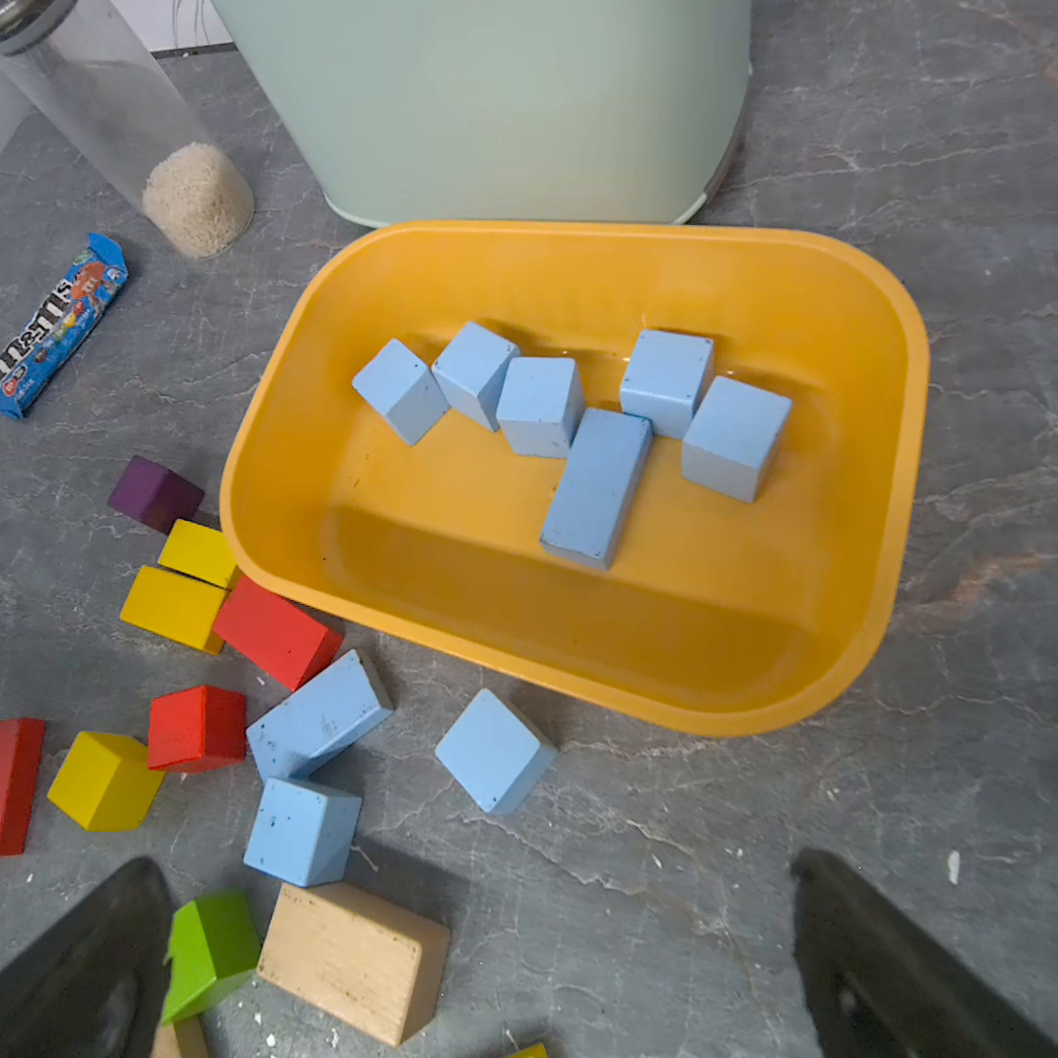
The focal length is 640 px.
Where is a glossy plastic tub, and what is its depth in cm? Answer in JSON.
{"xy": [574, 265], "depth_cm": 26.7}
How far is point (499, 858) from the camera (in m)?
0.245
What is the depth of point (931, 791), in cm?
21.0
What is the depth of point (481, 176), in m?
0.296
